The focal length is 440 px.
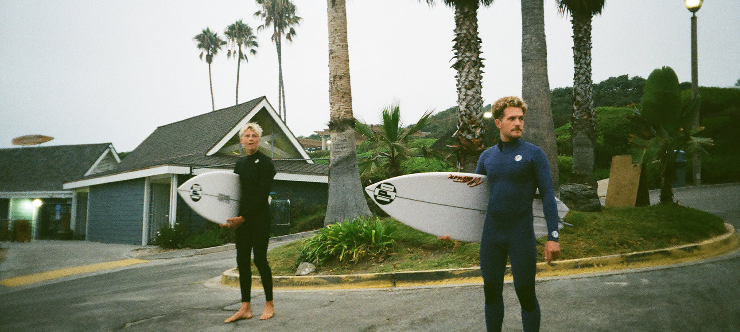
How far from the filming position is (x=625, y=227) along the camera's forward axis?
726cm

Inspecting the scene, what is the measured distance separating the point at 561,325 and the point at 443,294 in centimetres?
174

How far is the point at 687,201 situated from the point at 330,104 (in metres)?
10.5

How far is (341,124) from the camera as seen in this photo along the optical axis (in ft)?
32.6

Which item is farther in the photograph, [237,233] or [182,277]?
[182,277]

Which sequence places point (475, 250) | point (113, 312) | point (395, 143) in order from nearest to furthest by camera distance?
point (113, 312)
point (475, 250)
point (395, 143)

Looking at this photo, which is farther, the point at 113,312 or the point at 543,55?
the point at 543,55

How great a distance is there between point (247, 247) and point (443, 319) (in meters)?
2.06

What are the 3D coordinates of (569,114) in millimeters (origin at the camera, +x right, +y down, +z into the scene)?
(12836, -3289, 28595)

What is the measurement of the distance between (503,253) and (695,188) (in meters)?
15.9

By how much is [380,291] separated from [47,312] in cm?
425

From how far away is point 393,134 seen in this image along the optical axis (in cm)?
1286

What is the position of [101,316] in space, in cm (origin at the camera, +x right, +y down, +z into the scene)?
(-313, 175, 519)

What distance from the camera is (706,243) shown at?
22.4 ft

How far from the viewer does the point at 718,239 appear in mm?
7119

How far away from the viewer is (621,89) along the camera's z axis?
121 feet

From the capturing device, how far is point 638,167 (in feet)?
30.1

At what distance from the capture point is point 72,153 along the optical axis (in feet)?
94.1

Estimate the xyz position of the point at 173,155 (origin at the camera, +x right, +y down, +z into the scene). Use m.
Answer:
(-8.88, -0.47, 20.15)

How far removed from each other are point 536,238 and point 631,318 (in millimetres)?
1005

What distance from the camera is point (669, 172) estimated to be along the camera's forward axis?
8925 mm

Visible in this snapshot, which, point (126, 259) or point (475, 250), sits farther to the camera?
point (126, 259)

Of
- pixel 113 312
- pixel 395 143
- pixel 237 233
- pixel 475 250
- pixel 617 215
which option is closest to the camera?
pixel 237 233
